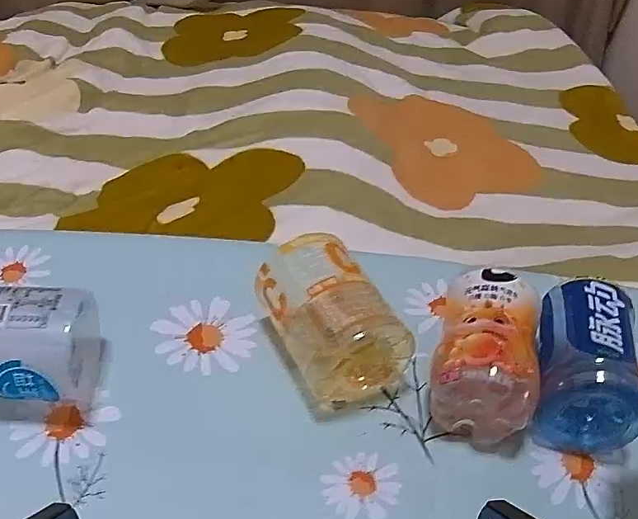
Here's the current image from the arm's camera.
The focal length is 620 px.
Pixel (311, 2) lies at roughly 55.2 inches from the camera.
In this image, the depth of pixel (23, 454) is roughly 10.9 inches.
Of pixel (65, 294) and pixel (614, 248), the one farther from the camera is pixel (614, 248).
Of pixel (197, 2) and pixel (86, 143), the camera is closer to pixel (86, 143).
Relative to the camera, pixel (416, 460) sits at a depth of 11.9 inches.
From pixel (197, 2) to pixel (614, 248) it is 38.1 inches.
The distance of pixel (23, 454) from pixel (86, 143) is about 25.4 inches.
